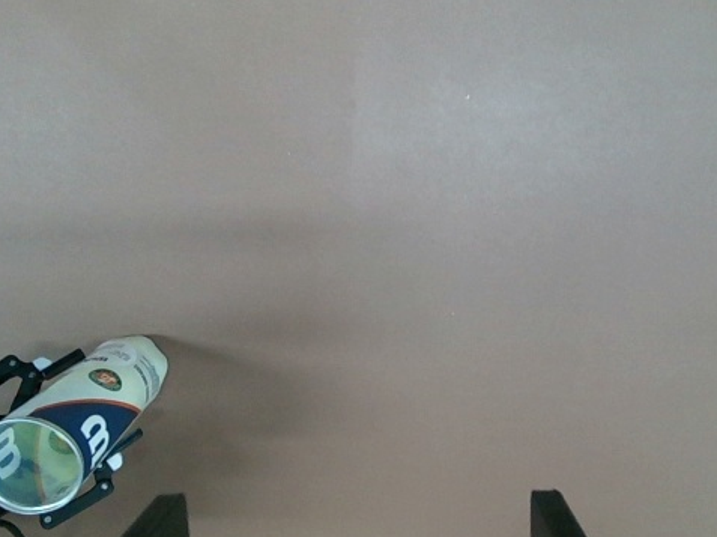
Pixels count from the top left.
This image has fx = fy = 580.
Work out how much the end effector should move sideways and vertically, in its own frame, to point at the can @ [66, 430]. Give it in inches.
9.0 inches to the left / 2.8 inches down.
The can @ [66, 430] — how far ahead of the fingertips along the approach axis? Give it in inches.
9.9 inches.
